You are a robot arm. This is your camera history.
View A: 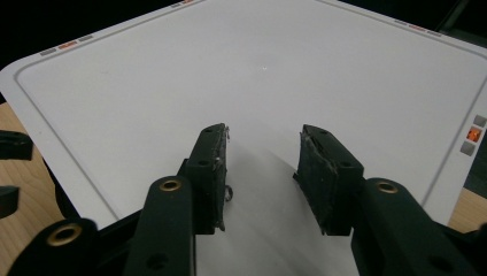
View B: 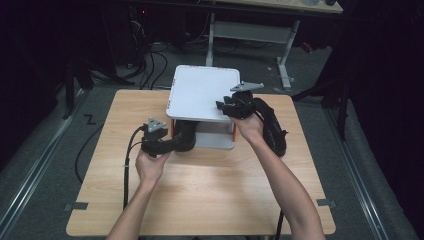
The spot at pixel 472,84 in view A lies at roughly 16 centimeters from the camera.
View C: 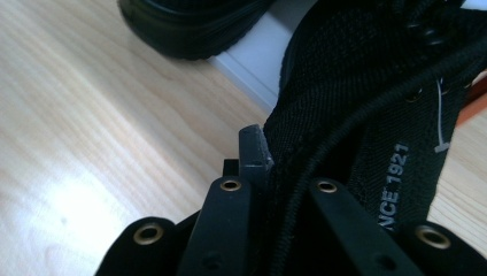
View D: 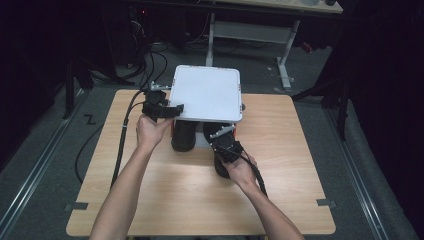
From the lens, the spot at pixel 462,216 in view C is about 18 centimeters away.
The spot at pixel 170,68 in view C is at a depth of 19 centimeters.
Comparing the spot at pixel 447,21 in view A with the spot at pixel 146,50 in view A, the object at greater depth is the spot at pixel 447,21 in view A.
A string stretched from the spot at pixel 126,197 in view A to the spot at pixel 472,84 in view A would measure 21 centimeters.
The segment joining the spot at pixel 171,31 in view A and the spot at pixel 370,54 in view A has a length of 15 centimeters.
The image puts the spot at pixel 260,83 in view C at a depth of 19 centimeters.
